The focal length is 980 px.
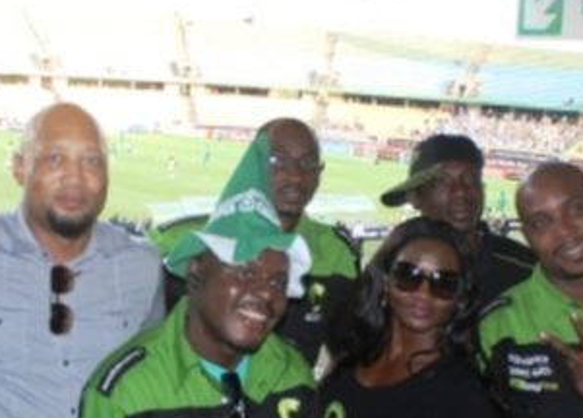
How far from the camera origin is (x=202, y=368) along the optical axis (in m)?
1.90

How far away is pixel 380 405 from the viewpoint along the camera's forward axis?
2.09 metres

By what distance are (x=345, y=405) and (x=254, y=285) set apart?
1.33ft

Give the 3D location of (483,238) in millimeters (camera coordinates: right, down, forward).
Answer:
(624, 102, 3306)

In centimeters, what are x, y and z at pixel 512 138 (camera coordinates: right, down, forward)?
(970, -308, 4517)

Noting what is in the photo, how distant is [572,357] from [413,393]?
0.37 metres

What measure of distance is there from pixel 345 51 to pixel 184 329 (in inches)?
1957

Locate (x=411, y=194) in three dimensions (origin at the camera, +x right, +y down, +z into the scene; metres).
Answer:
(0.40, -0.05, 3.36)

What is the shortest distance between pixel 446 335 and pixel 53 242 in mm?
936

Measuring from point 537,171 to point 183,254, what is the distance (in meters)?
0.94

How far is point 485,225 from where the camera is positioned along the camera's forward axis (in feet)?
11.1

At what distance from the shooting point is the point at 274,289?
6.25 feet

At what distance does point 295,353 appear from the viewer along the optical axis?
207cm

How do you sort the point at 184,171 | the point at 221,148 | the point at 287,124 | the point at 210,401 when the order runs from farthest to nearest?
1. the point at 221,148
2. the point at 184,171
3. the point at 287,124
4. the point at 210,401

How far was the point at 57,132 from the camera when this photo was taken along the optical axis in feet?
7.61

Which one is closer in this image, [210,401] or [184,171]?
[210,401]

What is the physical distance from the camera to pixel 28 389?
214 cm

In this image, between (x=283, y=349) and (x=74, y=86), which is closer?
(x=283, y=349)

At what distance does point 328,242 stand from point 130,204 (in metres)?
23.9

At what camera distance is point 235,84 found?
49419 mm

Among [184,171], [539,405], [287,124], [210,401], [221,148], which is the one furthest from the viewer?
[221,148]

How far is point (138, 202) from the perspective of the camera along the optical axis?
89.1 feet

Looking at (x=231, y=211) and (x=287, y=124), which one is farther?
(x=287, y=124)
